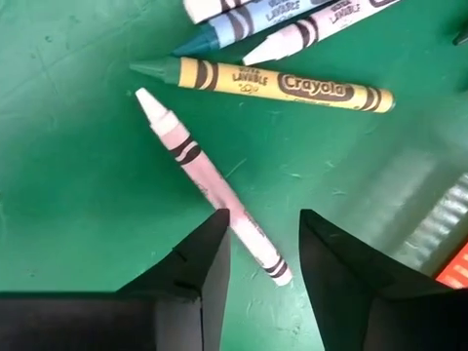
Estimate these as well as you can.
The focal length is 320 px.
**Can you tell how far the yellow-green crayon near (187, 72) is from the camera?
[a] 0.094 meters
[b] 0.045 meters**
a

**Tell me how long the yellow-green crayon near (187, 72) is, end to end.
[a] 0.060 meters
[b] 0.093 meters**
b

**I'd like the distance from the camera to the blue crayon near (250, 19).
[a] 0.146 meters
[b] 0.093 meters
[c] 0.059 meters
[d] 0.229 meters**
b

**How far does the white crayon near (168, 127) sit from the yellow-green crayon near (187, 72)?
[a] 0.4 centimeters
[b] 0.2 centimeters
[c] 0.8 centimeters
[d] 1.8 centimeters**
d

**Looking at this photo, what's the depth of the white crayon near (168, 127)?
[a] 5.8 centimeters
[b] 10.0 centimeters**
b

